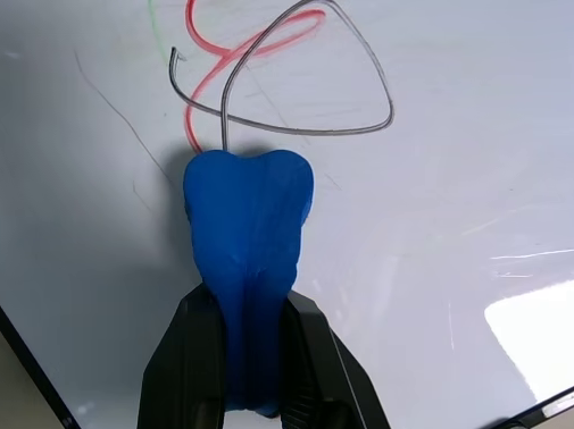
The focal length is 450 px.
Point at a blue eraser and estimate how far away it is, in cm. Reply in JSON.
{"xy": [248, 220], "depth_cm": 12.9}
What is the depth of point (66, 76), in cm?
15.2
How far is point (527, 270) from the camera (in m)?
0.16
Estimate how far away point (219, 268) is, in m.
0.12
